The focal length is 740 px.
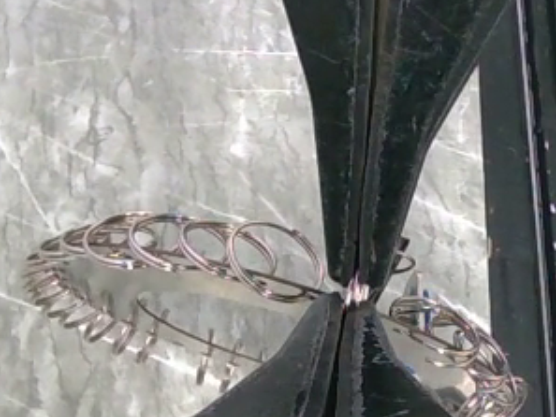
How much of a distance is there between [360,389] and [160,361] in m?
0.259

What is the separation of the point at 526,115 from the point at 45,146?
25.5cm

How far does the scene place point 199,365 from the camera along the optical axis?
0.340 meters

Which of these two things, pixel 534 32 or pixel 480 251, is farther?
pixel 534 32

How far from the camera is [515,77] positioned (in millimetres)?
410

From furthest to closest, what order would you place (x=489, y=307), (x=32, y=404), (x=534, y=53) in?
(x=534, y=53), (x=489, y=307), (x=32, y=404)

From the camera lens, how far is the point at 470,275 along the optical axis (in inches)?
14.38

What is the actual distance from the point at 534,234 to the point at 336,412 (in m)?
0.317

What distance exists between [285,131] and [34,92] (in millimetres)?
125

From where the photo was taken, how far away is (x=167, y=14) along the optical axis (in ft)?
1.322

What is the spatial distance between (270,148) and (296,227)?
4.4 centimetres

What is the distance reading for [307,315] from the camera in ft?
0.439

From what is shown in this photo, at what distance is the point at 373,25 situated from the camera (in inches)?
4.26

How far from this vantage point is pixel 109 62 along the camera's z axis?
0.391 m

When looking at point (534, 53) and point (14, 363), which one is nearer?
point (14, 363)

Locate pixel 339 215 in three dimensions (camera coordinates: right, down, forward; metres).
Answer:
(0.011, 0.001, 0.129)

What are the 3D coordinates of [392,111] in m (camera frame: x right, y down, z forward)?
(0.018, -0.015, 0.113)

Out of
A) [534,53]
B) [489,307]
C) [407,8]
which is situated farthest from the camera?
[534,53]

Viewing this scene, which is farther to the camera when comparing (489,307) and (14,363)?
(489,307)

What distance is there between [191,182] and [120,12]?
10.3 centimetres

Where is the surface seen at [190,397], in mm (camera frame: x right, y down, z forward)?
(-39, 86, 337)

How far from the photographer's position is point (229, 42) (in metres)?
0.400

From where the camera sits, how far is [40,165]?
369 mm
